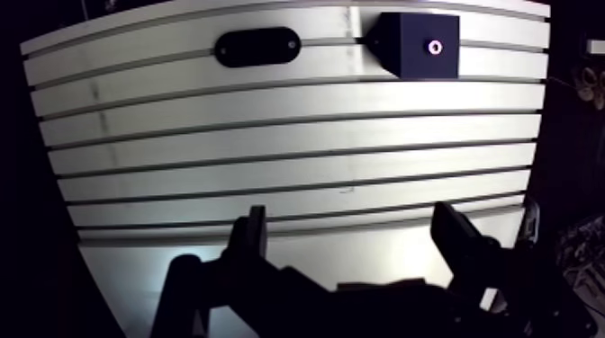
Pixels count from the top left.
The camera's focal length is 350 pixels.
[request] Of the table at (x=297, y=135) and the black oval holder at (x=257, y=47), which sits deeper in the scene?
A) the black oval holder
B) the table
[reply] B
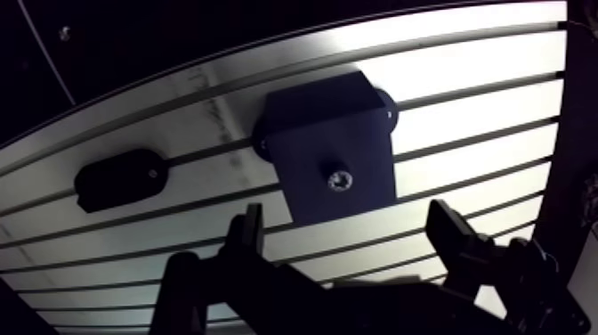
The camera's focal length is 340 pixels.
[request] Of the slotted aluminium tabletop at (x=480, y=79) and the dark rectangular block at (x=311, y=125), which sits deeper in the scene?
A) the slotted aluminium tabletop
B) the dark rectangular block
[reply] A
